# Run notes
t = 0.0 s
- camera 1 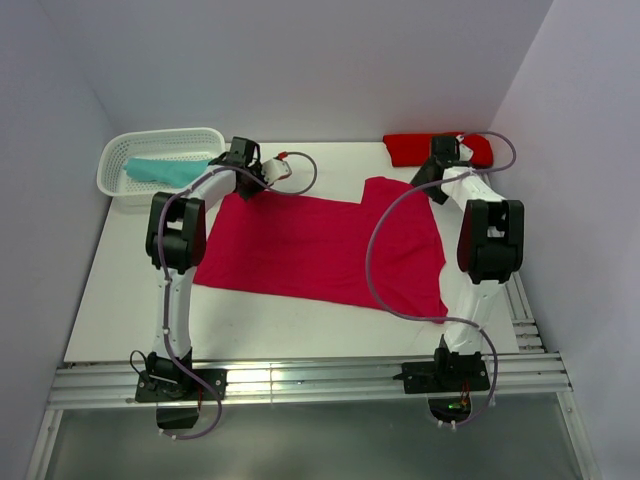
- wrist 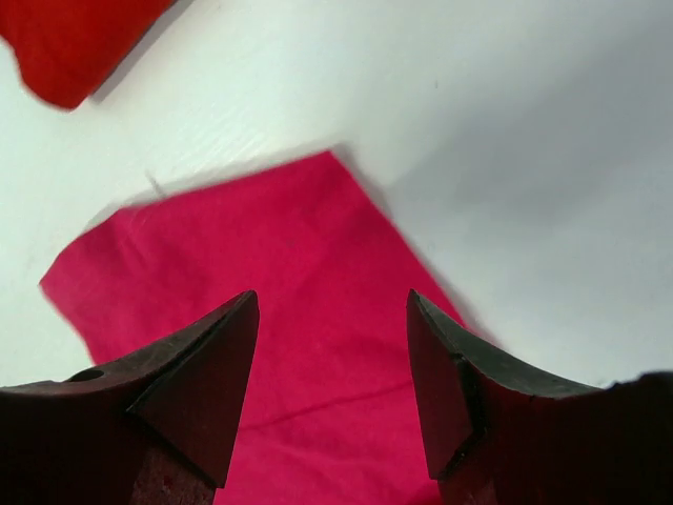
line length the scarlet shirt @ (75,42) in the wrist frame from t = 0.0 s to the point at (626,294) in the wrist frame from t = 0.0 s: 26.3 centimetres
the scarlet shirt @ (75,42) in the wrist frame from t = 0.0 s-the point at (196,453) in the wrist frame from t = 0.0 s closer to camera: The point at (196,453) in the wrist frame from t = 0.0 s
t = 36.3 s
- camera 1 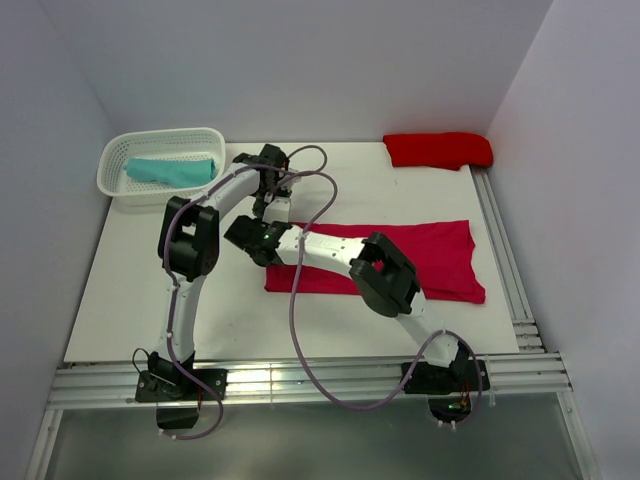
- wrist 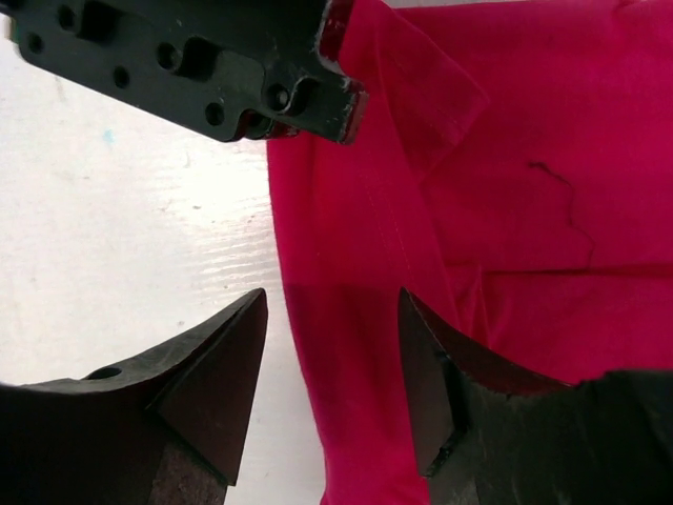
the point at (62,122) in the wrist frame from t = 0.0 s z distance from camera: 21.4 centimetres
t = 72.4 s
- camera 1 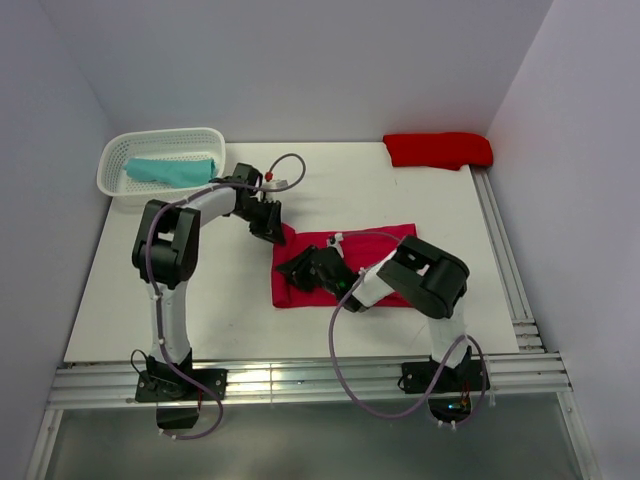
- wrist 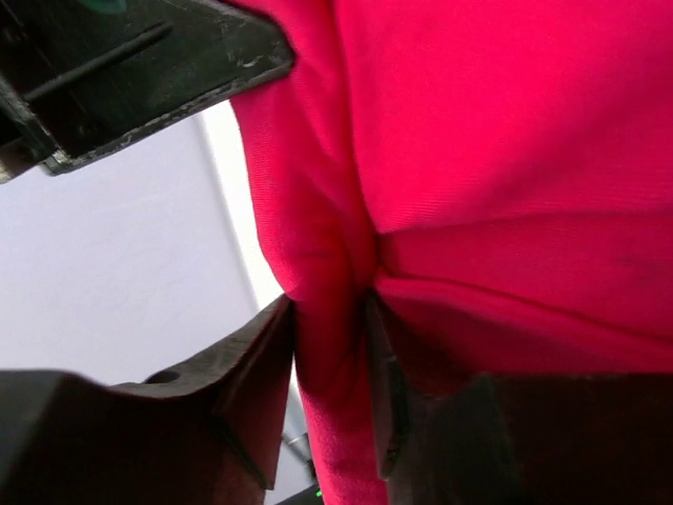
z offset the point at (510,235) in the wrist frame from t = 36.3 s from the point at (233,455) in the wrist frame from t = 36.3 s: 6.1 centimetres
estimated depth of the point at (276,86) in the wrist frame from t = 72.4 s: 12.1 centimetres
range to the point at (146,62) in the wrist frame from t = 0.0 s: 19.7 centimetres
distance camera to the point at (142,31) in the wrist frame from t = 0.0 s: 18.4 centimetres
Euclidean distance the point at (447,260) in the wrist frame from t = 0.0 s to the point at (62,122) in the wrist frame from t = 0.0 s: 20.9 centimetres
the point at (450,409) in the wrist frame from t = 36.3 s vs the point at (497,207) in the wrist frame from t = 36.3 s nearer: The point at (450,409) in the wrist frame from t = 36.3 s
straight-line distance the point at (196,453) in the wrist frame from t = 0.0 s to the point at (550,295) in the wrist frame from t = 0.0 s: 15.6 centimetres
